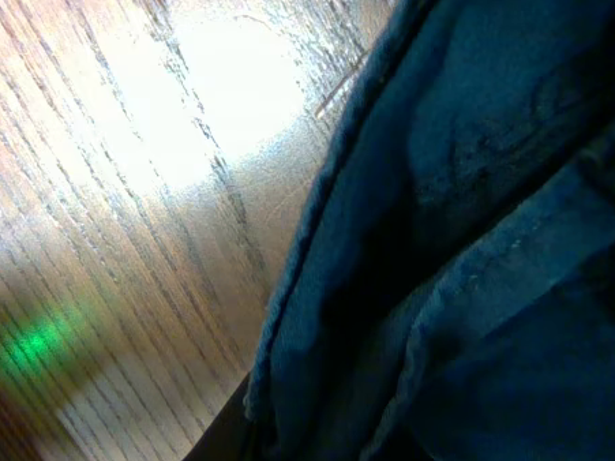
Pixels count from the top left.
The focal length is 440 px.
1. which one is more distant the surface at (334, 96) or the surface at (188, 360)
the surface at (188, 360)
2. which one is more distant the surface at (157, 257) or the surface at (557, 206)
the surface at (157, 257)
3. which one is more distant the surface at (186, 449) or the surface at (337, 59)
the surface at (186, 449)
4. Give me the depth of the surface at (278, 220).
3.5 inches
